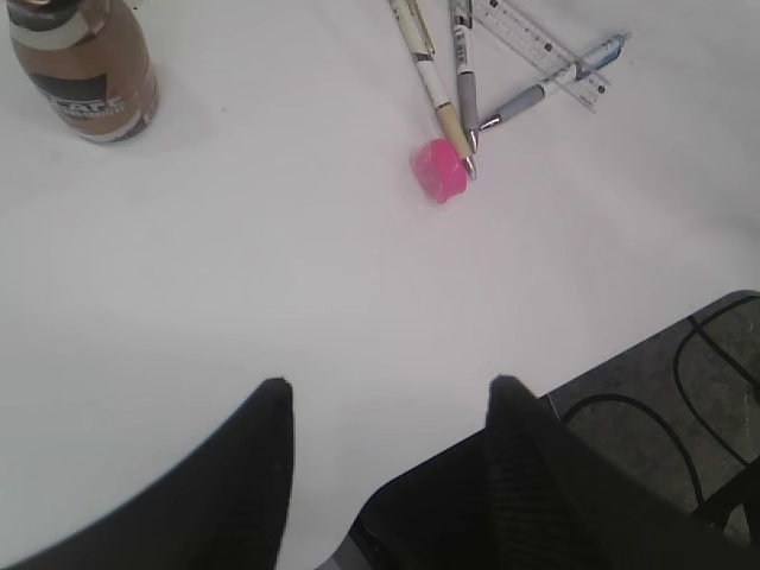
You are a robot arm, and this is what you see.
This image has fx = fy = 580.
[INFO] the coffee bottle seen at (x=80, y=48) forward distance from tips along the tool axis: 0.16 m
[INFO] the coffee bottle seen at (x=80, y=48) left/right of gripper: left
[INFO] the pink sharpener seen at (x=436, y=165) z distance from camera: 0.36 m
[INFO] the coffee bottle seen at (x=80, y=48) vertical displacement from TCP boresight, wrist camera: 0.07 m up
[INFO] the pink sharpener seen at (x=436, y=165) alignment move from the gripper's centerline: 0.03 m to the right and 0.00 m up
